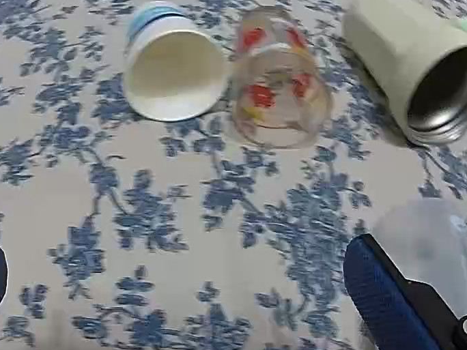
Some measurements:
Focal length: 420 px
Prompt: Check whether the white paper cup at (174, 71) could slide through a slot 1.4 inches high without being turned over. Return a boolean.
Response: False

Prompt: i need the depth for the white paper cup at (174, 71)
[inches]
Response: About 11.1 inches.

